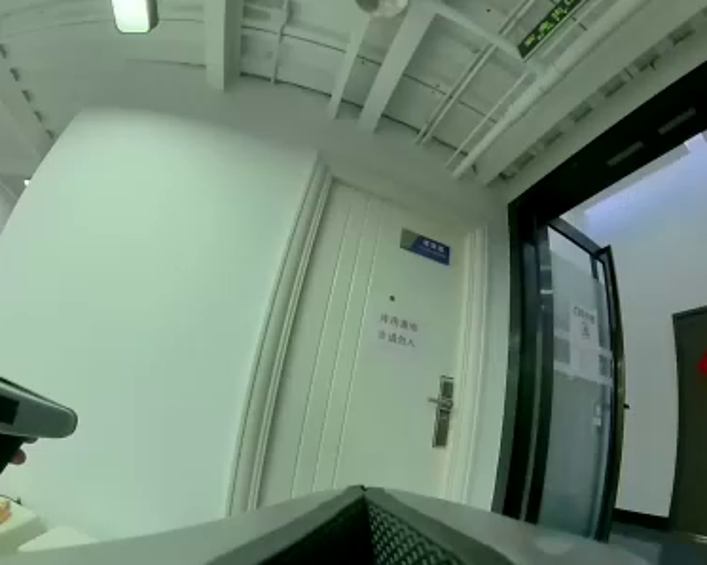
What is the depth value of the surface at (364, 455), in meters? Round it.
I'd estimate 0.96 m.

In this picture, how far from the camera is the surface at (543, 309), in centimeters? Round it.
Somewhere near 123 cm.

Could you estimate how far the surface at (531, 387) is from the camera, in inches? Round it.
Roughly 44 in from the viewpoint.

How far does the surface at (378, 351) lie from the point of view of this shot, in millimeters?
Roughly 1130 mm from the viewpoint.

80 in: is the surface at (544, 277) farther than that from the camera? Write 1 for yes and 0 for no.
0

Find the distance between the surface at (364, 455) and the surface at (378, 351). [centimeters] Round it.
Looks like 42 cm.

